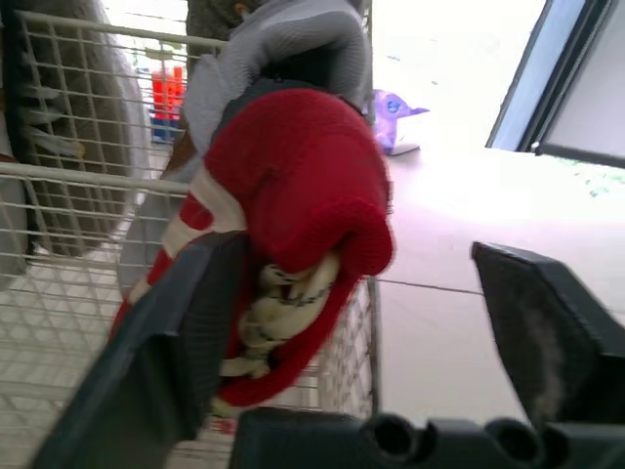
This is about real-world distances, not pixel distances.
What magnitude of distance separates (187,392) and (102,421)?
0.015 m

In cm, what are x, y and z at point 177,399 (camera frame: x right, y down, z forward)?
(-2.3, 2.9, 6.5)

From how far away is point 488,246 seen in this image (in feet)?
0.313

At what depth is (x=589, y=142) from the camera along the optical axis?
0.865m

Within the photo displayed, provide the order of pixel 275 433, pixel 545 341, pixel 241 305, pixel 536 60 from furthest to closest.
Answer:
pixel 536 60 > pixel 241 305 > pixel 545 341 > pixel 275 433

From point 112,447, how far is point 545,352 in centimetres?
7.4

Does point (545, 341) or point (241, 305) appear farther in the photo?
point (241, 305)

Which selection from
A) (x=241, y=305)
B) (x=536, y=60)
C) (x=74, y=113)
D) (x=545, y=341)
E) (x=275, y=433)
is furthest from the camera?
(x=536, y=60)

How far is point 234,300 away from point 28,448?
0.193 meters

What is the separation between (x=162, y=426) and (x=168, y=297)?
0.071 ft

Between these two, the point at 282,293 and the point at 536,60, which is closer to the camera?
the point at 282,293

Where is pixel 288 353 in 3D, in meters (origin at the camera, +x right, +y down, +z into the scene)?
(-0.007, 0.034, 0.106)

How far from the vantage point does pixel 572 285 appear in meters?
0.071

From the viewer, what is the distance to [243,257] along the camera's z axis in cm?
9.4

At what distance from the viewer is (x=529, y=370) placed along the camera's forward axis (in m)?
0.075

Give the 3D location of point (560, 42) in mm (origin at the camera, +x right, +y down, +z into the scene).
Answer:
(522, -398, 804)

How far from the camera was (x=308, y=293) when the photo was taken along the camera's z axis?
0.094 metres

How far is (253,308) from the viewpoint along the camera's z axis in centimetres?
9.9

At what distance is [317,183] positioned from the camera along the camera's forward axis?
8.3 cm

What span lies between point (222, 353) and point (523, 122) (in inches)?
38.42

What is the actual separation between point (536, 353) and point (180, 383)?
0.066 m

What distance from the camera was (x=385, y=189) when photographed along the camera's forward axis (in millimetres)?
95

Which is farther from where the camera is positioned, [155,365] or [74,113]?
[74,113]
